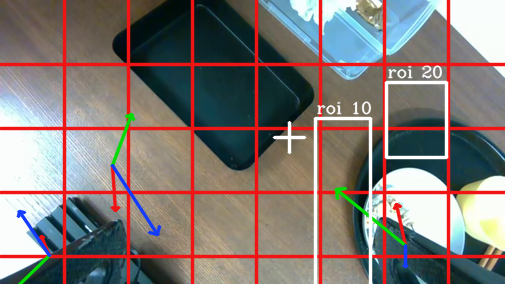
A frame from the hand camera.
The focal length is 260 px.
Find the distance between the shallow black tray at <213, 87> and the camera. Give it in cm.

approx. 41.6 cm

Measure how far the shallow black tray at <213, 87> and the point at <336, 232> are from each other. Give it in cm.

approx. 30.6 cm

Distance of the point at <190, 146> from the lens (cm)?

approx. 39.1 cm

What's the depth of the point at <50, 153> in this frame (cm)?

approx. 35.3 cm

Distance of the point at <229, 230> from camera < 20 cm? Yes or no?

no

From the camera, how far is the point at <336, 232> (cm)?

approx. 40.8 cm

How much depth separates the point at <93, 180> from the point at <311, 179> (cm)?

approx. 6.1 cm

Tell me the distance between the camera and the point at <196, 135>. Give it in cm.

approx. 39.4 cm

